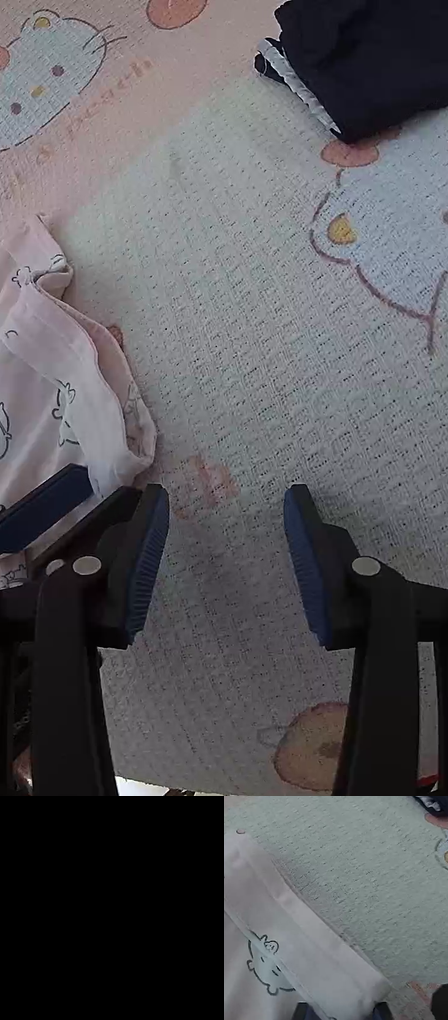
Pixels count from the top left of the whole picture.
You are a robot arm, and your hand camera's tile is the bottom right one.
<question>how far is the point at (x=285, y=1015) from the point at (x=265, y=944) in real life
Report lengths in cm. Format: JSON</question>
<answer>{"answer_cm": 3.8}</answer>
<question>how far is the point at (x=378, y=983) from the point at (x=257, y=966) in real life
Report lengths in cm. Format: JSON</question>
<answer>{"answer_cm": 6.3}</answer>
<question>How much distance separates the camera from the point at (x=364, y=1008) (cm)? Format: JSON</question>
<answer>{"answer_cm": 11.9}</answer>
